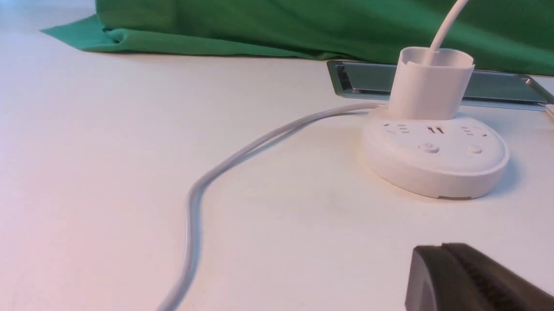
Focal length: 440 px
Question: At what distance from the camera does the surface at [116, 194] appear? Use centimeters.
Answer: 36.2

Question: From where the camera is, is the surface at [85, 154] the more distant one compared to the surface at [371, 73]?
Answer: no

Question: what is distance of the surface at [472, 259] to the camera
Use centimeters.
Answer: 10.5

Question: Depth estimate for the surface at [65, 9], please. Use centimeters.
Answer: 72.9

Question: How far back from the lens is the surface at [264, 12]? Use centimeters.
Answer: 60.0

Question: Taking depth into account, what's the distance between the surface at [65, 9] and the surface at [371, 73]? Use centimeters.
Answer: 51.3

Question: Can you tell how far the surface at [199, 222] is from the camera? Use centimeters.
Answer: 34.1

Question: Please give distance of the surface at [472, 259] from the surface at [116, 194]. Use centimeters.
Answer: 31.4

